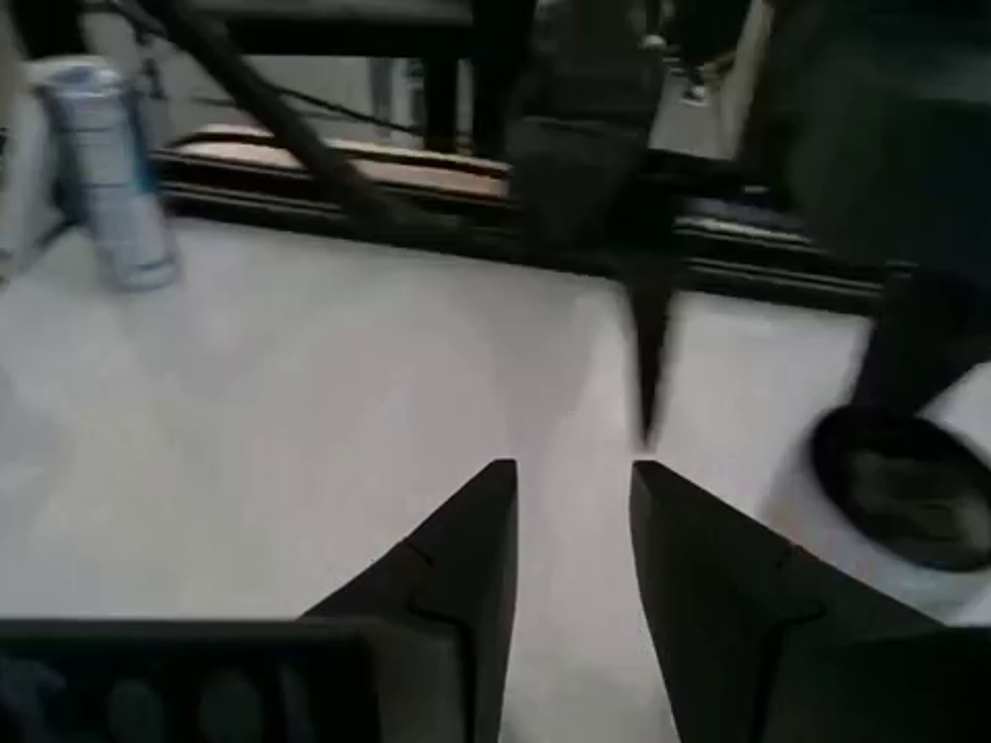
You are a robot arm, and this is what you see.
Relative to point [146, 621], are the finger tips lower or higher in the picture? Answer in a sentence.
In the picture, the finger tips appear higher than point [146, 621].

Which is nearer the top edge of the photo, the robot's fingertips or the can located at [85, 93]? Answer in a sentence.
The can located at [85, 93] is nearer the top of the photo than the robot's fingertips.

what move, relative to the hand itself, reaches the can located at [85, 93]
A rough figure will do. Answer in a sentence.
Seen from the gripper's frame, the fingertips reach the can located at [85, 93] by moving 25 centimeters to the left, 7 centimeters up and 31 centimeters forward.

